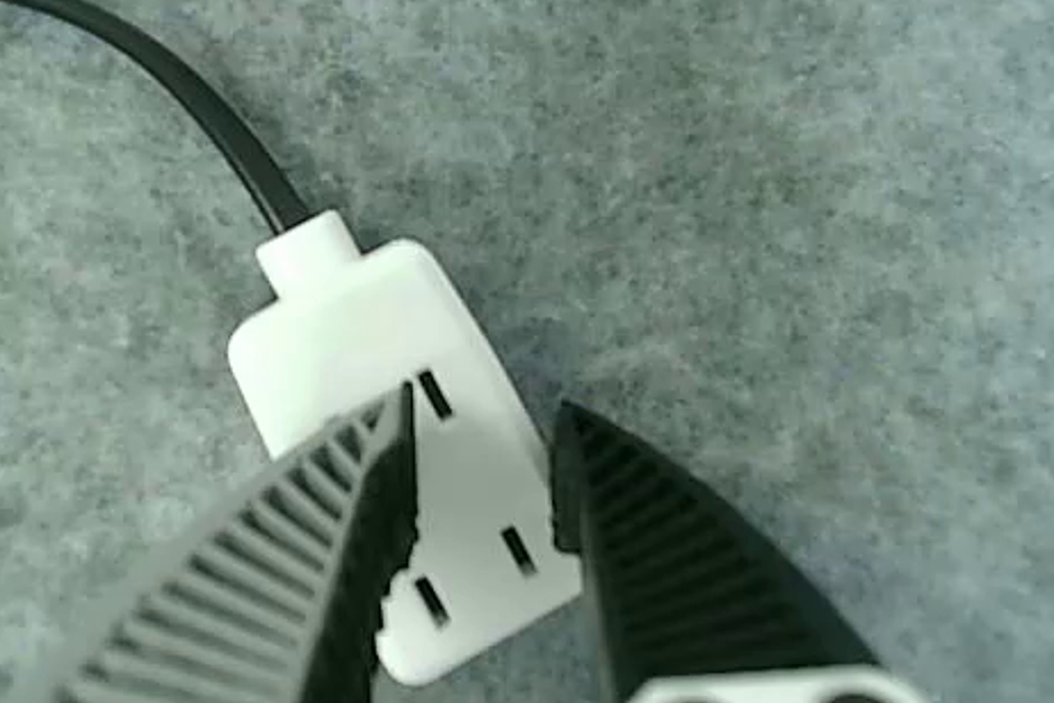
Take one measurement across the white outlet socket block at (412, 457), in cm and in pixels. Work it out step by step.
Physical span: about 5.8 cm
Endpoints: (288, 231), (510, 635)
Span in the image = sqrt((510 - 288)^2 + (635 - 231)^2) = 461 px
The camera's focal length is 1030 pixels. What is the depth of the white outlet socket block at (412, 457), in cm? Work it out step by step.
Distance from the camera = focal length * physical span / span in the image = 1030 * 5.8 / 461 = 13.0 cm
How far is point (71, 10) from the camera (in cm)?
13.1
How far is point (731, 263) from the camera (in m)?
0.148
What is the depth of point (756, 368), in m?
0.149
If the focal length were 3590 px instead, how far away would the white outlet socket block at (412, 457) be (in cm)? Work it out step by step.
Distance from the camera = focal length * physical span / span in the image = 3590 * 5.8 / 461 = 45.2 cm
